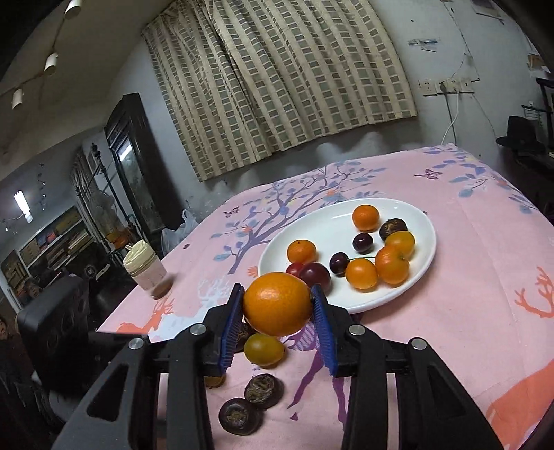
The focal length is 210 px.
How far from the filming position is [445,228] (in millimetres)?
242

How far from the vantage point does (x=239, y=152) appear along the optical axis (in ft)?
3.676

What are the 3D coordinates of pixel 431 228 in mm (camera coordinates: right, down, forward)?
(195, -9, 220)

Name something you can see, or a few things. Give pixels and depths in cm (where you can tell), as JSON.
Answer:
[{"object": "pink printed tablecloth", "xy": [467, 311]}, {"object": "lidded cup", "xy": [145, 273], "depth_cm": 39.0}, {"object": "white plate", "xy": [420, 221], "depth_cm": 25.2}]

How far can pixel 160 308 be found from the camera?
36.9 centimetres

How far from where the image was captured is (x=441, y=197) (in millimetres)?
307

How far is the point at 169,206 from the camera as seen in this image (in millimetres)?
1628

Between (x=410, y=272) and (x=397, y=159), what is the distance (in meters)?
0.478

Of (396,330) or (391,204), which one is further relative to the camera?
(391,204)

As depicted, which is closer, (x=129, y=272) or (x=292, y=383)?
(x=292, y=383)

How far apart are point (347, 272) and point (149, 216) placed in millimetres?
1925

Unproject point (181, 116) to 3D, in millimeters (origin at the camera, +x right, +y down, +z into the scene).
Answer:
(-677, -835, 1206)

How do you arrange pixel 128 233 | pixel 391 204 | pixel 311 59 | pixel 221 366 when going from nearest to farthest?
pixel 221 366
pixel 391 204
pixel 311 59
pixel 128 233

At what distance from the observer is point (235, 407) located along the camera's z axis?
5.44 inches

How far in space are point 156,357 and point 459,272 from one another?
0.919ft

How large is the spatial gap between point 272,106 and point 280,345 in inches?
40.94

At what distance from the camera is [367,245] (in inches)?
10.89

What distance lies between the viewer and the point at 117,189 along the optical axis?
175.9 centimetres
